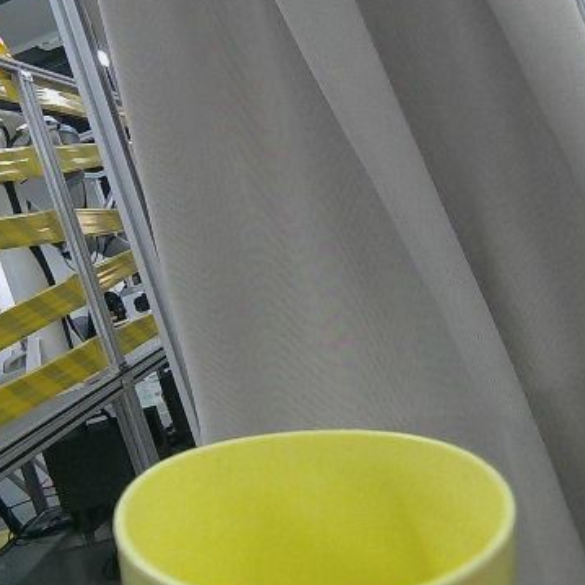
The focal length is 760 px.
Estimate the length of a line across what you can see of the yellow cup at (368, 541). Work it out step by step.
Real span ≈ 6.3 cm
Opposite edges: (118, 541), (512, 541)
Apparent span = 512 - 118 = 394 px
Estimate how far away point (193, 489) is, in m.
0.149
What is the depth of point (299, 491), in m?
0.158
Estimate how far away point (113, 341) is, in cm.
215.4
